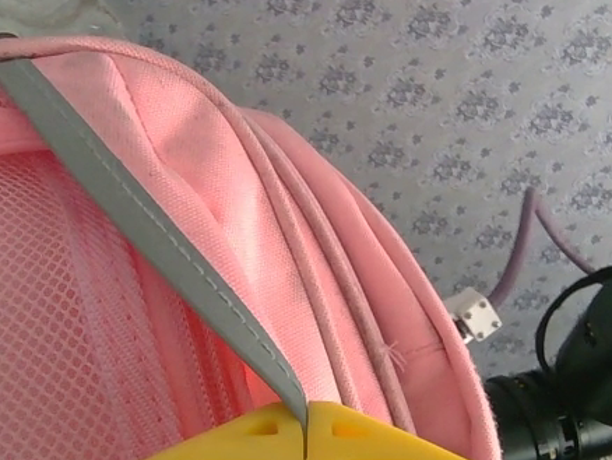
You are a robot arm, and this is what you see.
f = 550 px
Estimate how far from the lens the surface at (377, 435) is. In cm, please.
7.7 centimetres.
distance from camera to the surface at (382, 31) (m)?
0.650 metres.
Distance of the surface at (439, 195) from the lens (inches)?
29.0 inches.
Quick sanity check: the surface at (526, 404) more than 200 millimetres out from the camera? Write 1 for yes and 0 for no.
1
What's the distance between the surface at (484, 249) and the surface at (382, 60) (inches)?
11.6 inches.
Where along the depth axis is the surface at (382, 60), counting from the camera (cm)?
66.8 centimetres.
